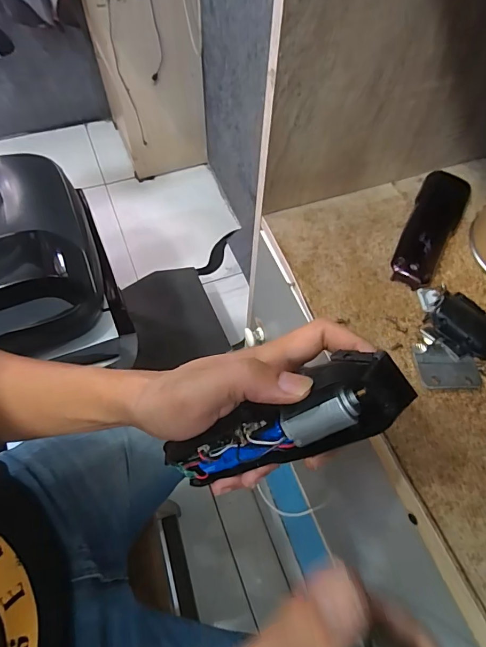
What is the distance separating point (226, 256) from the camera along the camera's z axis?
4.062 ft

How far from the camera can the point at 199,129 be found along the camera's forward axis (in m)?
1.570

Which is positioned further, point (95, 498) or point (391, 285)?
point (95, 498)

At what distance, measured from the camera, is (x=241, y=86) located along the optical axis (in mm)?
1206

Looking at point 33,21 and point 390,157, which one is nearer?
point 390,157

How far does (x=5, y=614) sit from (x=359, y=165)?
1.599 feet

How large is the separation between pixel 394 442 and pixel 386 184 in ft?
0.826

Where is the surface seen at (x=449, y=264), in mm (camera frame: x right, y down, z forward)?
(178, -49, 361)

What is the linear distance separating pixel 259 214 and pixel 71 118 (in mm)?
1781

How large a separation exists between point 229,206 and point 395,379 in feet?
4.814

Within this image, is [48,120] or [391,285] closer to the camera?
[391,285]

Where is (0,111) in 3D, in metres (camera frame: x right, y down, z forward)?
(-0.970, -0.839, 1.711)

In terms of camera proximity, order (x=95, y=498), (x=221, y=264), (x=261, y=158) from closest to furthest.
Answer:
1. (x=261, y=158)
2. (x=95, y=498)
3. (x=221, y=264)

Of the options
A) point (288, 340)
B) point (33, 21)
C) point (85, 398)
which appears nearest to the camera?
point (288, 340)

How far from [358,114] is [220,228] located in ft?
4.128

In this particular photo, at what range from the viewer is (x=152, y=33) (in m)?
1.304

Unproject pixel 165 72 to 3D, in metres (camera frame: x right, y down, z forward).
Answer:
(-0.254, -0.820, 1.427)

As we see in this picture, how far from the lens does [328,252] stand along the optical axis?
364 millimetres

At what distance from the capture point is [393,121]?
34.7 centimetres

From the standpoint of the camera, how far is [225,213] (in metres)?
1.582

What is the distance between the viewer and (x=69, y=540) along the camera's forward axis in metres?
0.445

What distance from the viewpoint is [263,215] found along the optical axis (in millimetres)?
384

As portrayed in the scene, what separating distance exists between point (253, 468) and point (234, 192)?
1411 millimetres
